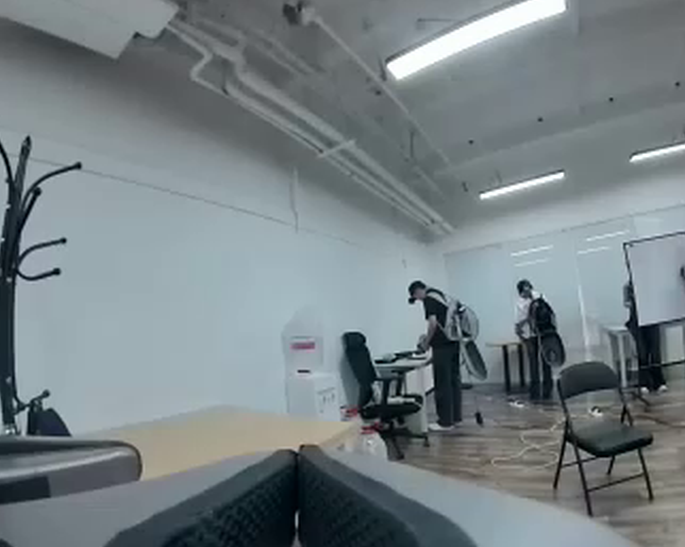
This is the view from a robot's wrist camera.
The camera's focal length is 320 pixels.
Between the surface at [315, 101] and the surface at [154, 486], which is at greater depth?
The surface at [315, 101]

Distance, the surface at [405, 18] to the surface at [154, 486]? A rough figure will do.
11 ft

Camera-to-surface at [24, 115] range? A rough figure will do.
4 ft

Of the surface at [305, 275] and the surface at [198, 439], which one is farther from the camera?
The surface at [305, 275]

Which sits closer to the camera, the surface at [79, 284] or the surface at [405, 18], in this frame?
The surface at [79, 284]

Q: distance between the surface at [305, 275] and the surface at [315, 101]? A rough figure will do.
6 ft

